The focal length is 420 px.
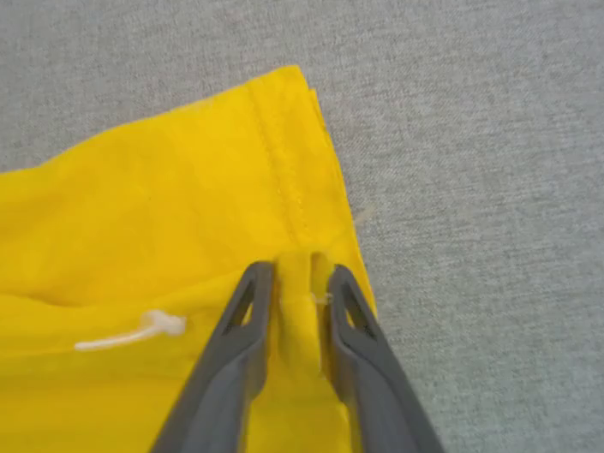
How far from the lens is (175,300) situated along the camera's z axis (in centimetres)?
11.7

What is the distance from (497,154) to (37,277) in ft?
0.478

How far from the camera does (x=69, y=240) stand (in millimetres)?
128

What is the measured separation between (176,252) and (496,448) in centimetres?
10.3

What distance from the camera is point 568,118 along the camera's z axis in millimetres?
129

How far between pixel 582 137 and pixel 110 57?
160mm

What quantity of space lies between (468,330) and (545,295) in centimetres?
2.3

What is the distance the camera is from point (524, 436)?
0.113 meters

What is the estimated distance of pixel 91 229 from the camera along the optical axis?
0.417ft

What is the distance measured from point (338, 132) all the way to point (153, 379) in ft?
0.307

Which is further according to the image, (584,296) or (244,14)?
(244,14)

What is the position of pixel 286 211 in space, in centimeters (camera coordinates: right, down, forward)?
(-0.4, -0.4, 11.9)

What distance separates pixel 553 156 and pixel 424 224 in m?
0.043

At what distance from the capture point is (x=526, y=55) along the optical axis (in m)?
0.135

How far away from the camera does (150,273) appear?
12.4 cm

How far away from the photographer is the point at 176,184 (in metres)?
0.124

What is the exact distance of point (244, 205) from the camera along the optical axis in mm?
121

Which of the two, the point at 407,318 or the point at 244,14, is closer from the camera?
the point at 407,318

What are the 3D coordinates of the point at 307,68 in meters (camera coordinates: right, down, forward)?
(0.002, -0.053, 0.142)

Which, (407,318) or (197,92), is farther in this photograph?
(197,92)

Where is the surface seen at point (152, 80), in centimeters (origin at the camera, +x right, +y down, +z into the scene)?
(-5.3, -5.2, 14.9)
